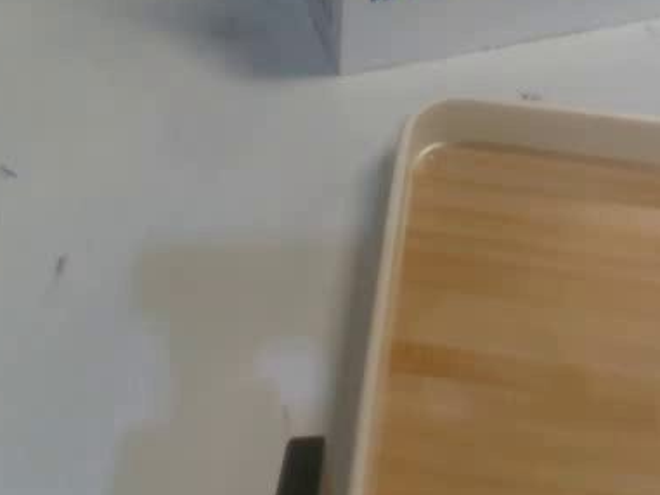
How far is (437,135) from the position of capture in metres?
0.367

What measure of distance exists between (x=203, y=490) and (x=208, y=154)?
125mm

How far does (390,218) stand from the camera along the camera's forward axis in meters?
0.337

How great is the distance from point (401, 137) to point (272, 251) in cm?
5.8

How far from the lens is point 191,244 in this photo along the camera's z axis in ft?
1.126

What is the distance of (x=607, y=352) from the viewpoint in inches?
12.69

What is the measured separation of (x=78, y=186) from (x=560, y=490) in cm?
18.5

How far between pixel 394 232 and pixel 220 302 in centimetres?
5.9

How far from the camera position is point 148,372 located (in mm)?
314

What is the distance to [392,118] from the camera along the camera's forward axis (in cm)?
38.1

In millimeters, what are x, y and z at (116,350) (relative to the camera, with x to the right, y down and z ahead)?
(-64, 31, 319)

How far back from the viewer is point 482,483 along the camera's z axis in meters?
0.295

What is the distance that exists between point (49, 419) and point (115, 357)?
0.026m

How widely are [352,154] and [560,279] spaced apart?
0.086 m

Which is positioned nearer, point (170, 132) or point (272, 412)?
point (272, 412)

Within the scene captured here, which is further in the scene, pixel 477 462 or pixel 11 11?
pixel 11 11

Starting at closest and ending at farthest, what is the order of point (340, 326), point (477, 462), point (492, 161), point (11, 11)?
1. point (477, 462)
2. point (340, 326)
3. point (492, 161)
4. point (11, 11)

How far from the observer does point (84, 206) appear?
0.351 meters

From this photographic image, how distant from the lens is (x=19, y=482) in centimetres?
29.3

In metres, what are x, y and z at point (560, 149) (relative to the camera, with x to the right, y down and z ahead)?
(0.081, -0.035, 0.369)

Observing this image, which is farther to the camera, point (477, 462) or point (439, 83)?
point (439, 83)

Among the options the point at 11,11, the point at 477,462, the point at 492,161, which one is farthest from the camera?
the point at 11,11

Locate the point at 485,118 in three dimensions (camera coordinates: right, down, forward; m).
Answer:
(0.055, -0.045, 0.366)
